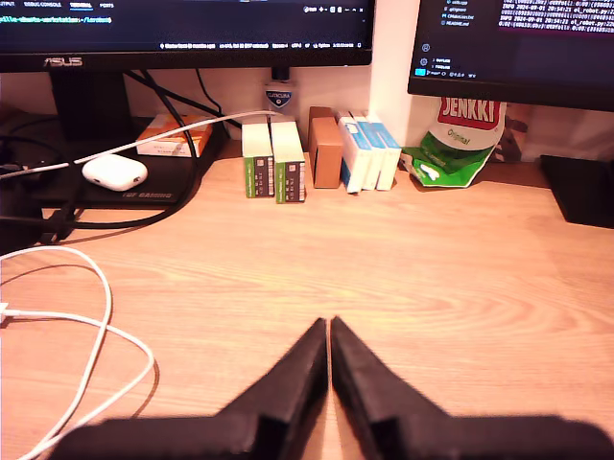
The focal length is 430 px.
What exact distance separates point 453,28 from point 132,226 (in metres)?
0.373

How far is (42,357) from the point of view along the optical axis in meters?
0.285

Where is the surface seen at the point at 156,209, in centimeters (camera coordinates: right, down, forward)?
(-16.9, -3.1, 45.7)

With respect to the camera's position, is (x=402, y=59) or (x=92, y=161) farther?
(x=402, y=59)

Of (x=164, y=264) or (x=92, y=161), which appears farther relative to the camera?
(x=92, y=161)

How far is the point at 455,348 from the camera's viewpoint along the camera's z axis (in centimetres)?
30.2

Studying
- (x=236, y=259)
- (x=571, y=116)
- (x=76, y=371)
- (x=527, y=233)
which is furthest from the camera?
(x=571, y=116)

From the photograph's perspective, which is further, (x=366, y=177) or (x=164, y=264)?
(x=366, y=177)

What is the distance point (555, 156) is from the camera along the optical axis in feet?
1.969

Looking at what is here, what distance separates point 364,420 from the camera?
79 millimetres

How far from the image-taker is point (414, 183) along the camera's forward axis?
538mm

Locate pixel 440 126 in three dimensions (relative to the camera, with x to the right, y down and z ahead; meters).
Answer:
(0.168, -0.155, 0.595)

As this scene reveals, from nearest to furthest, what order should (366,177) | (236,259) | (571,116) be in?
(236,259) → (366,177) → (571,116)

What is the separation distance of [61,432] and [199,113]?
1.542 feet

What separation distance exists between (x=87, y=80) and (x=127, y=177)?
149 mm

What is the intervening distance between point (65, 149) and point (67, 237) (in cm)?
17.1

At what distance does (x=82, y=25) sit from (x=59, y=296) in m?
0.267

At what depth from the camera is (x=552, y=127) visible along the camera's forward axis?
0.584 metres

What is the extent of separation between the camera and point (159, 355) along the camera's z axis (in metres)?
0.289

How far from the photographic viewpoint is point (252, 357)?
0.290 meters

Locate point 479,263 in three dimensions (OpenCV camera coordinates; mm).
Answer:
(145, 22, 392)

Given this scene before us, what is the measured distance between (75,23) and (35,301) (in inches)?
10.64

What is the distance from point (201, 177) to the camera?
53.3cm
